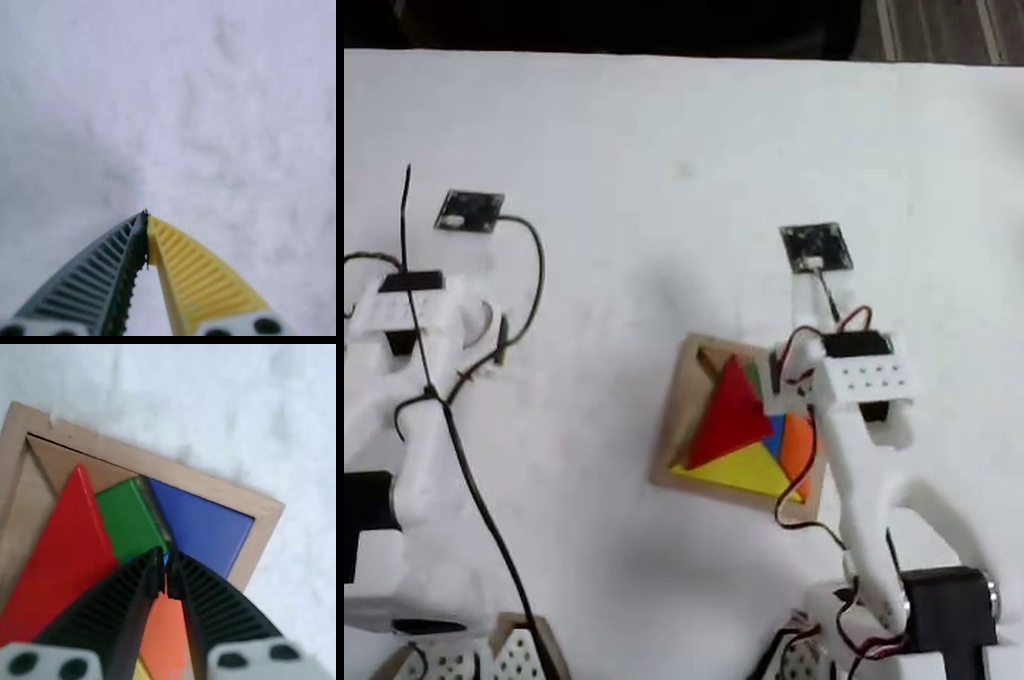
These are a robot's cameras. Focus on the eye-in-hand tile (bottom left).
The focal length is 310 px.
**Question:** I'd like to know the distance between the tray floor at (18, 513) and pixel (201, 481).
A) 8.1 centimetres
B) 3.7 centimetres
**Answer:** A

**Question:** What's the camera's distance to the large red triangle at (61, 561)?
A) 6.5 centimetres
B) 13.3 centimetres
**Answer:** B

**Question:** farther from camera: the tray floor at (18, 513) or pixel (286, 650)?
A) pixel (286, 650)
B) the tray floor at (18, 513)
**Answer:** B

